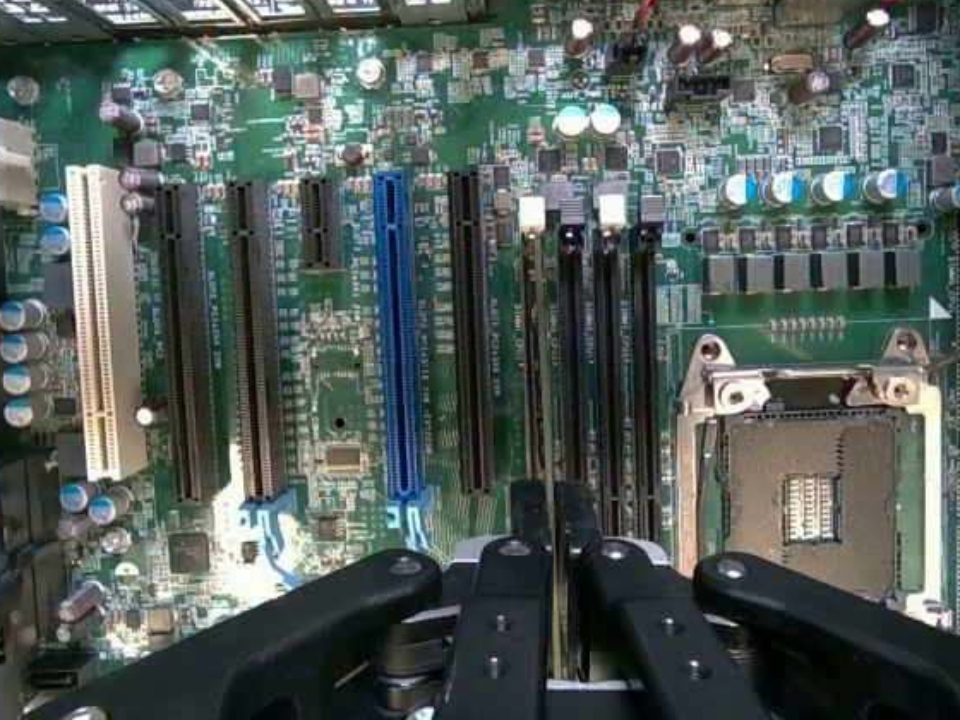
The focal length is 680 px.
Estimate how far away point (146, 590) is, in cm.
20.1
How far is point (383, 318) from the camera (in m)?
0.187
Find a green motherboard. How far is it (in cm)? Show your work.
Location: (343, 396)
Opposite edges: (119, 334), (958, 291)
Size in the image = √((958 − 119)² + (334 − 291)²) = 840 px
Physical size ≈ 23.9 cm
Distance = focal length × physical size / size in the image = 680 × 23.9 / 840 = 19.3 cm
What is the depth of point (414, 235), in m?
0.194
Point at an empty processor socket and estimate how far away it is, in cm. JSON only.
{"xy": [806, 498], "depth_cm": 19.4}
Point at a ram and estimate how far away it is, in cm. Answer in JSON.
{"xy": [540, 396], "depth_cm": 19.1}
